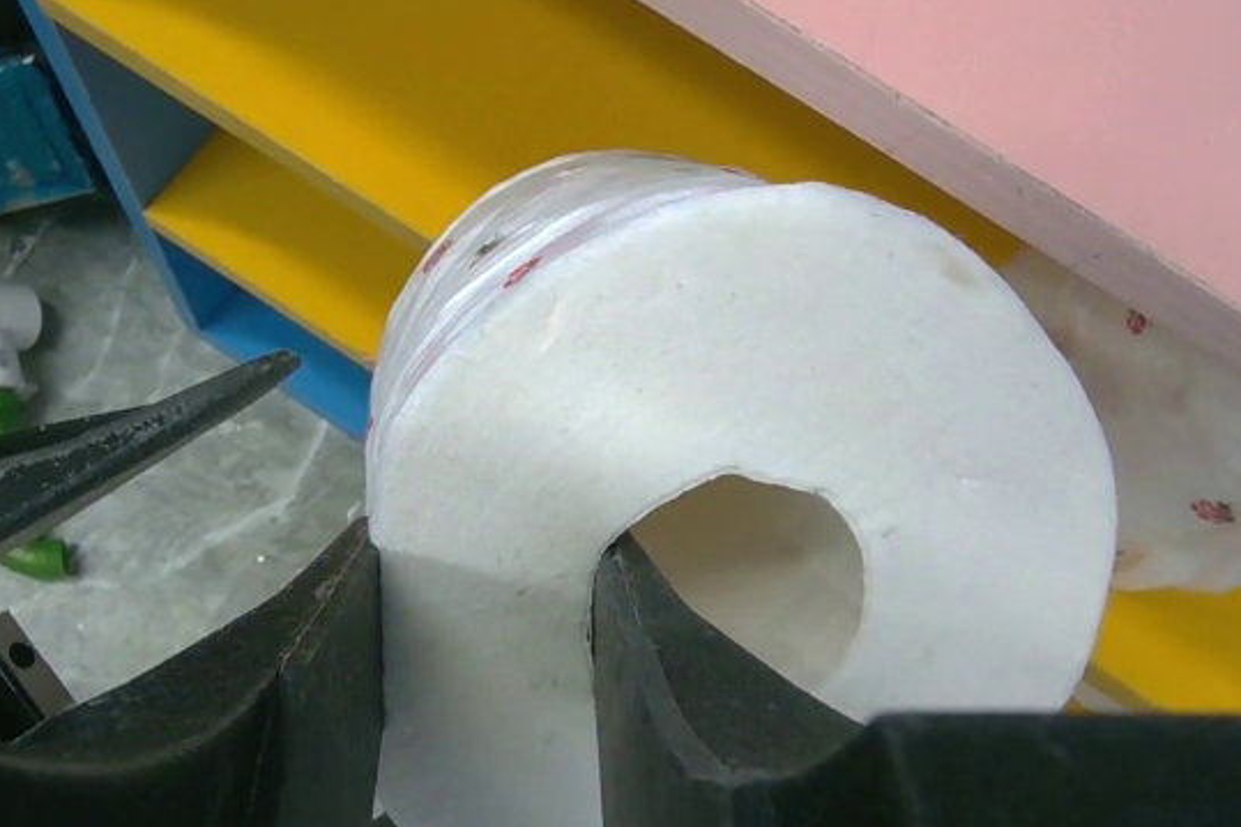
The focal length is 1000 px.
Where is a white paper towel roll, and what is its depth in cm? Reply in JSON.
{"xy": [719, 339], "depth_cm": 12.1}
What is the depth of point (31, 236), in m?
0.540
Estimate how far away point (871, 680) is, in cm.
14.1
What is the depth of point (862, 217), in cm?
11.7
